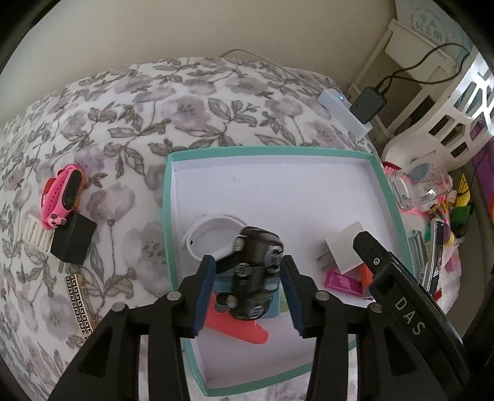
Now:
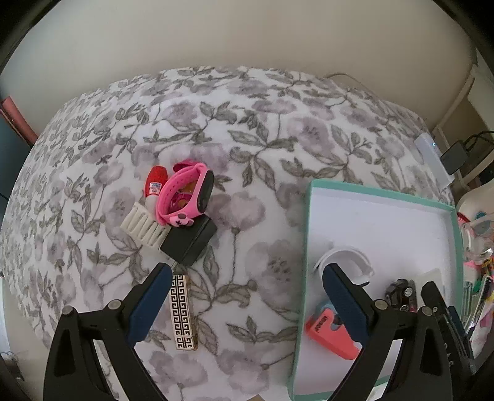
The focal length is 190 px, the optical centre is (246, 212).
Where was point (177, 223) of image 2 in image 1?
[53, 223]
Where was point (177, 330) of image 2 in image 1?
[82, 329]
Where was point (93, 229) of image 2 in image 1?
[17, 251]
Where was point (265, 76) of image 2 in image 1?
[153, 68]
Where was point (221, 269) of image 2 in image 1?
[104, 263]
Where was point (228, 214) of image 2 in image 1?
[104, 208]
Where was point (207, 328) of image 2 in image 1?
hidden
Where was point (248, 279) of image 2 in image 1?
[127, 268]
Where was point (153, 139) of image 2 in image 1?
[51, 154]
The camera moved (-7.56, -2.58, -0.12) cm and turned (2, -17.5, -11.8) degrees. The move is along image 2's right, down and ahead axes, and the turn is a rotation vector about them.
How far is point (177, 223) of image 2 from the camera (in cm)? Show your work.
In image 1: (53, 223)
Lens distortion: too large to triangulate
Depth ≈ 14.9 cm
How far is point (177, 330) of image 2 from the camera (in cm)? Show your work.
In image 1: (82, 329)
Lens distortion: too large to triangulate
Depth ≈ 14.8 cm
